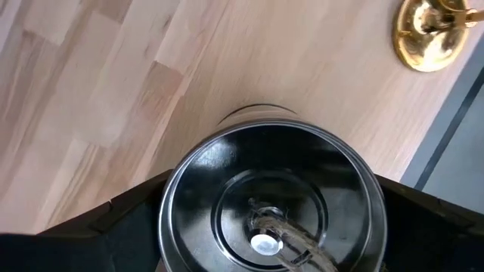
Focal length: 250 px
Camera-to-silver cup holder located at (269, 197) range? (in mm) 87 mm
How much do the fingers need to go left or right to get in line with the silver cup holder located at (269, 197)? (in mm) left by 3 mm
